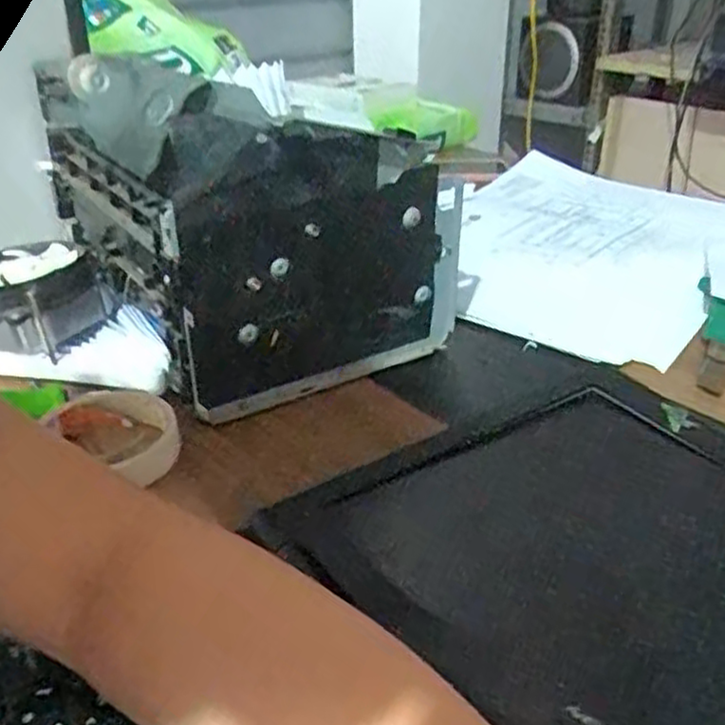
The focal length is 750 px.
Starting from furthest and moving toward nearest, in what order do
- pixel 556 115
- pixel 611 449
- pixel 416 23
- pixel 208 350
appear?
pixel 556 115 > pixel 416 23 > pixel 208 350 > pixel 611 449

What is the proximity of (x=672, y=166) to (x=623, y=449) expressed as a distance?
69.04 inches

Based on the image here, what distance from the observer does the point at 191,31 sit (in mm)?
941

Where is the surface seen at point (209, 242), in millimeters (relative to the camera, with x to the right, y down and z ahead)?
(-92, -72, 448)

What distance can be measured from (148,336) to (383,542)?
10.52 inches

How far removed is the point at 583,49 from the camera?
217.3cm

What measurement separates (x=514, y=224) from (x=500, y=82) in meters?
1.427

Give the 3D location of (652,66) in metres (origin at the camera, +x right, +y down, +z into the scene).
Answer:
(0.790, -0.806, 2.034)

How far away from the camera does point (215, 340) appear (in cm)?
47.5

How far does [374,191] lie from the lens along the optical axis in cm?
49.5

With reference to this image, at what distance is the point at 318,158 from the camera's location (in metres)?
0.466

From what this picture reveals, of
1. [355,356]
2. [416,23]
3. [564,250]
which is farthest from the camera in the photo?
[416,23]

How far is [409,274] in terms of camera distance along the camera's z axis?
540 mm

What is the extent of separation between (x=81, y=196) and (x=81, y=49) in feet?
0.510

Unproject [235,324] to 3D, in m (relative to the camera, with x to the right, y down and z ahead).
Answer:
(-0.081, -0.025, 0.479)

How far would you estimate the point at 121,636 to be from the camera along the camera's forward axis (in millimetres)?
250

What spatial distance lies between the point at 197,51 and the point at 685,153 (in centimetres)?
141.1

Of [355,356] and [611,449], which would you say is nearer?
[611,449]

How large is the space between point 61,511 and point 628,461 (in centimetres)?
29.5

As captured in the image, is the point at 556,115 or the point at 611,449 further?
the point at 556,115

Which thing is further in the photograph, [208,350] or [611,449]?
[208,350]

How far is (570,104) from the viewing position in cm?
228.4

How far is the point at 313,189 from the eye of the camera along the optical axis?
0.472 meters
